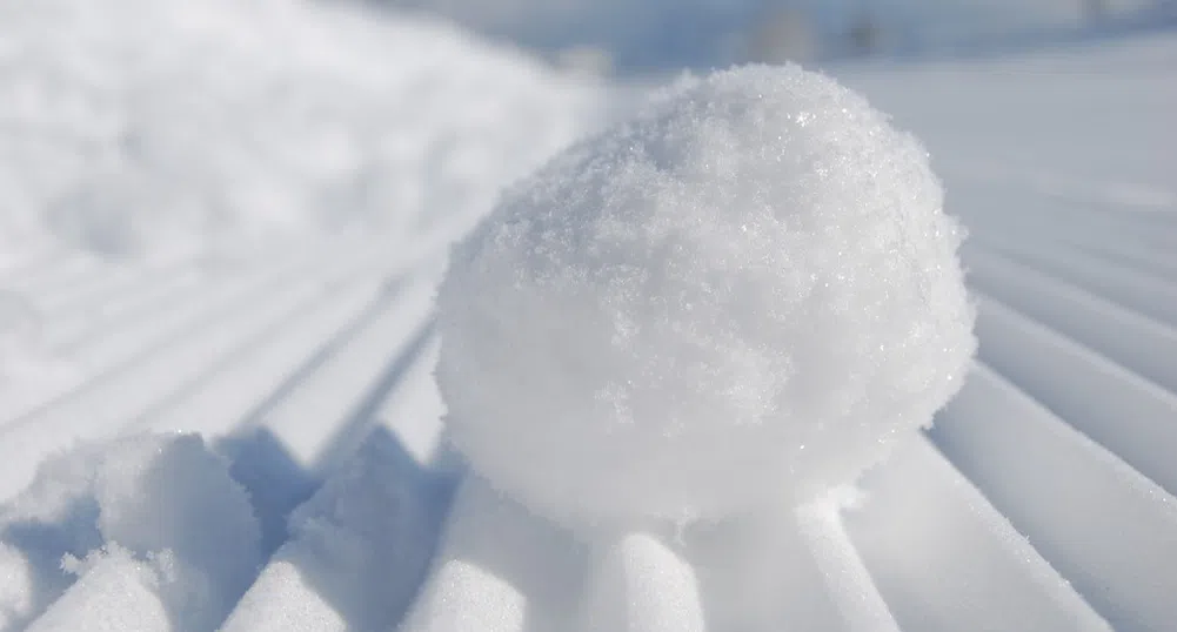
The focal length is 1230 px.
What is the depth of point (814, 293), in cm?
22.6
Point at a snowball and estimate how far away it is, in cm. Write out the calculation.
Position in the image: (707, 306)
Edge pixels: (452, 415), (942, 207)
Size in pixels = √((942 − 452)² + (415 − 207)²) = 532 px
Real size ≈ 10.0 cm
Depth = focal length × real size ÷ size in pixels = 1230 × 10.0 ÷ 532 = 23.1 cm
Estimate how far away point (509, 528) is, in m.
0.249
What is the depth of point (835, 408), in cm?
22.9
